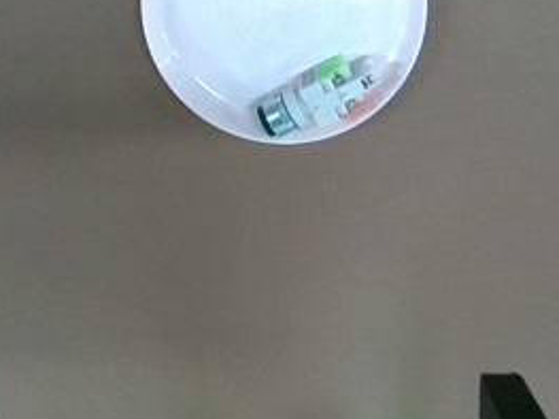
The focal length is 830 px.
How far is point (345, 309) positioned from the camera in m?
0.64

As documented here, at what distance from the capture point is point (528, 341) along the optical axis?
25.26 inches

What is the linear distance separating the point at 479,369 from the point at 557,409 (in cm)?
7.4

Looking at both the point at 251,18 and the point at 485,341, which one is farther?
the point at 485,341

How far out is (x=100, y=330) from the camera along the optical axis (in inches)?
25.75

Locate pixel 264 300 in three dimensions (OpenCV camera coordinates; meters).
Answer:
(-0.011, 0.067, 0.636)

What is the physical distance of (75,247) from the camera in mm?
621

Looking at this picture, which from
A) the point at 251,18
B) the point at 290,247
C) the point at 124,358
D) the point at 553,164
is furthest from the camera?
the point at 124,358

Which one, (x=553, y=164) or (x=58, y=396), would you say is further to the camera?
(x=58, y=396)

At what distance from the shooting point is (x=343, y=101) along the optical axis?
1.753 ft

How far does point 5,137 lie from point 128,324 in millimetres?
172

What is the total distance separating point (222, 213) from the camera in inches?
23.76

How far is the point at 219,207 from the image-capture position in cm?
60.2

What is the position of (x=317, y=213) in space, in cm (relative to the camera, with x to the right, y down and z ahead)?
(2.8, 0.2, 60.0)

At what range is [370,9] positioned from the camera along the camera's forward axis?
52.6 centimetres

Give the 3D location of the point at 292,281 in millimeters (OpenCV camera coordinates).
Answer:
(10, 52, 627)

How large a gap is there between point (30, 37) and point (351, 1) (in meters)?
0.22

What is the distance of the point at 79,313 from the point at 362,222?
0.749ft

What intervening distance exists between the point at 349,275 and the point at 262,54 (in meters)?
0.18

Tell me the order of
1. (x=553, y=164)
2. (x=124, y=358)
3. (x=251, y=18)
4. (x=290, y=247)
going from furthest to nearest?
(x=124, y=358) > (x=290, y=247) > (x=553, y=164) > (x=251, y=18)

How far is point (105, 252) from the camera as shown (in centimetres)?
62.2

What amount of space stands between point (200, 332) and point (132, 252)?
0.277 feet

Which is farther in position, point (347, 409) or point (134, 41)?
point (347, 409)
